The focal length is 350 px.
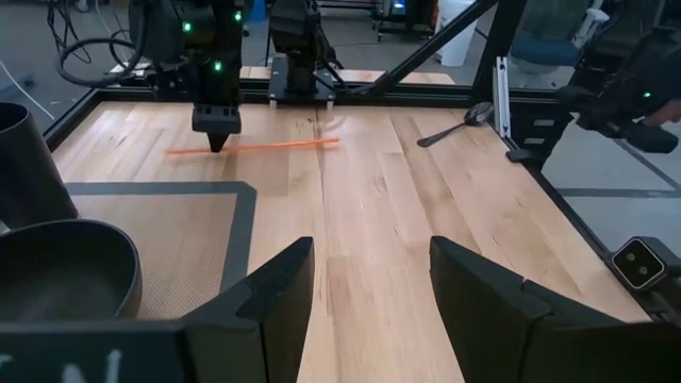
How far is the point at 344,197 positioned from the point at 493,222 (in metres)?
0.202

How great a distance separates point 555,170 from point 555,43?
4.727 feet

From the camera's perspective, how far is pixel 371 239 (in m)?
0.416

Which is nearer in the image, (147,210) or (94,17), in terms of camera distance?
(147,210)

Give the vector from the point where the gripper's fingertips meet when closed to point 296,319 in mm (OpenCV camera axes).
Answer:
(-21, 10, -28)

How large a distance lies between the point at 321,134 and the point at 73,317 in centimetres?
41.0

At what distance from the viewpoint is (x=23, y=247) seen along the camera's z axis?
0.292 metres

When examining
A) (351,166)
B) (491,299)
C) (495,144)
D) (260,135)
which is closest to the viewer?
(491,299)

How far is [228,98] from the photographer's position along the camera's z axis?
42.9 cm

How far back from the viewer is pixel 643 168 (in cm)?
225.1

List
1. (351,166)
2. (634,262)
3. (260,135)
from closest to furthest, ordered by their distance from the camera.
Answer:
(634,262)
(351,166)
(260,135)

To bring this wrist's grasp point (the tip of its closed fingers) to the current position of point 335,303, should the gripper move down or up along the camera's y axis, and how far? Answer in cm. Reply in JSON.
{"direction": "down", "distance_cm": 9.1}

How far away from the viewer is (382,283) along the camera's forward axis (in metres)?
0.370

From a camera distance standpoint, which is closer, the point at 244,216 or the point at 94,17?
the point at 244,216

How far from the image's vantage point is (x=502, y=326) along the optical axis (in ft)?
0.218

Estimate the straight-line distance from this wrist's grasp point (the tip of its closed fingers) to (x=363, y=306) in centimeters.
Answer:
25.5

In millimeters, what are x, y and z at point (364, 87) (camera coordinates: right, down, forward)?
(42, -211, 679)

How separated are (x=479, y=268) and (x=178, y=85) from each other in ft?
1.429

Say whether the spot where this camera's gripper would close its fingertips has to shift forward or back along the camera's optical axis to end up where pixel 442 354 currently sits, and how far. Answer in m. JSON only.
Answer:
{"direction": "forward", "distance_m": 0.206}

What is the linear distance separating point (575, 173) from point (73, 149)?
245.1 cm

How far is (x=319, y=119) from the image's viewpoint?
2.053 feet

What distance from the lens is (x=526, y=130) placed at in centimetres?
75.7

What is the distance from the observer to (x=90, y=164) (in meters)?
0.478

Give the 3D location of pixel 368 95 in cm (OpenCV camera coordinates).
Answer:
(5.0, -19.6, 67.8)

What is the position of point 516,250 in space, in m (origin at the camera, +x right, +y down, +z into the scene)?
(0.214, 0.069, 0.423)

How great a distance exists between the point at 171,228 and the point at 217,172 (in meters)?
0.113

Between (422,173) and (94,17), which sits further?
(94,17)
